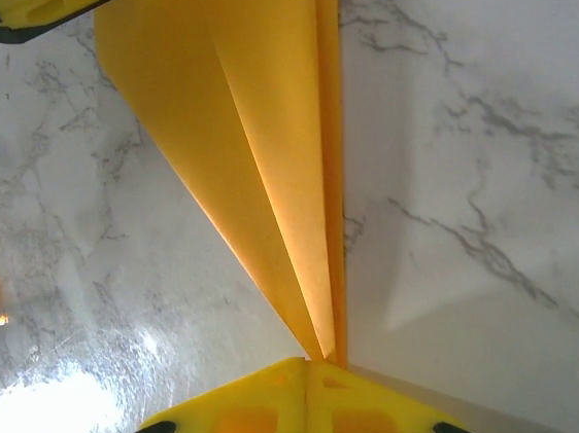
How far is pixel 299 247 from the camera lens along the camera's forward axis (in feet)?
0.29

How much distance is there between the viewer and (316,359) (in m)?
0.09

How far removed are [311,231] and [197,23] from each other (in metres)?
0.06

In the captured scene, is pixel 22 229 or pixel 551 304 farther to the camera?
pixel 22 229

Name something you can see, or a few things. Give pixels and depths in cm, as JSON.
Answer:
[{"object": "creased layers", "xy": [269, 131], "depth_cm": 9.2}]

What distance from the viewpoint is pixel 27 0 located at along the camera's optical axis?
0.303 ft

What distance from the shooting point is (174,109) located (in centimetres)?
11.3

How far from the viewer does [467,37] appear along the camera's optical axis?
0.07 m

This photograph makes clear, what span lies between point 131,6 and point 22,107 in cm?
10.8

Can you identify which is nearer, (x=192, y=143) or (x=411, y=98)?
(x=411, y=98)

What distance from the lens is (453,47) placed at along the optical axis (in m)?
0.07

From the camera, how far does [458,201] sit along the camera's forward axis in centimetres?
7.3

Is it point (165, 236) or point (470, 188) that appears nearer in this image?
point (470, 188)

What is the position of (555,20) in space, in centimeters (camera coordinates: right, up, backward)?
(4.2, 3.1, -6.3)

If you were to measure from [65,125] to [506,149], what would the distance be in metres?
0.16

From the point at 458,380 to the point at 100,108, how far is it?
5.64 inches

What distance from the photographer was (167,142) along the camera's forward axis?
4.68 inches

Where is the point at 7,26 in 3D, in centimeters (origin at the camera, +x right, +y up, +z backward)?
(-6.6, 4.5, -9.9)
